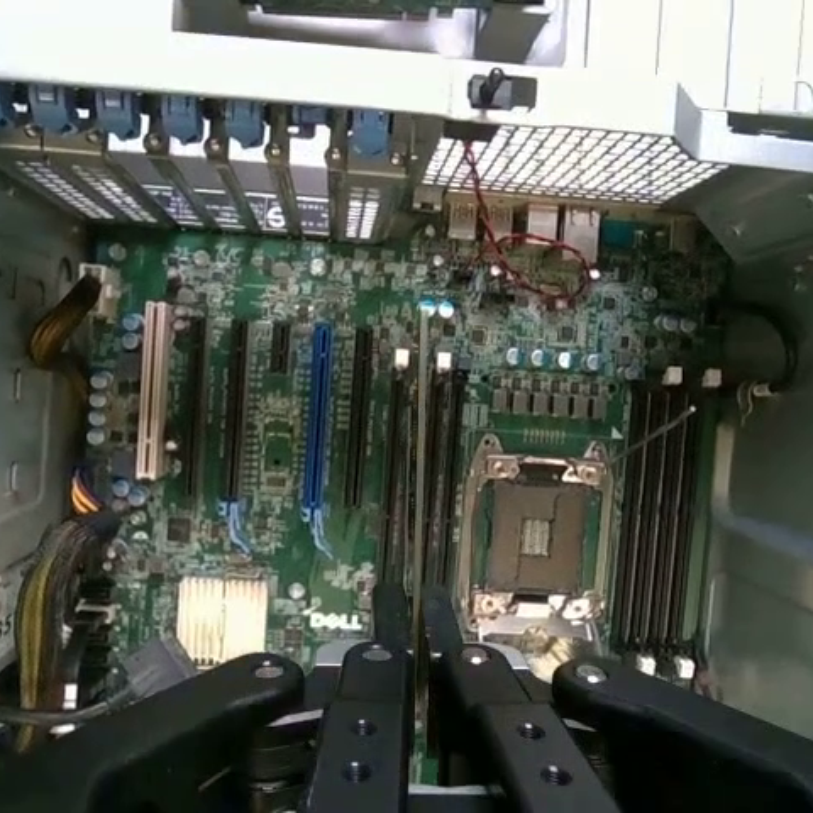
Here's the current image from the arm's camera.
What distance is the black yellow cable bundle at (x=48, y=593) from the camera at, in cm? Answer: 25.4
